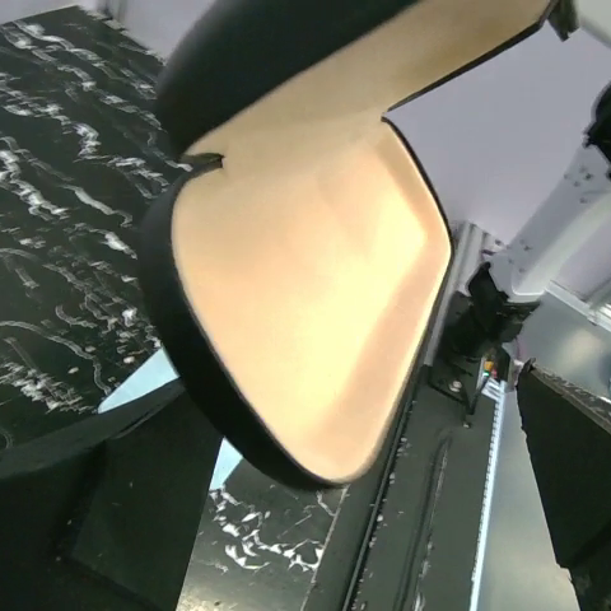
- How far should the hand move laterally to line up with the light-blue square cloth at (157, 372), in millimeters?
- Left: 223 millimeters
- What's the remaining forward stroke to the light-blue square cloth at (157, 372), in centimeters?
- About 19.3 centimeters
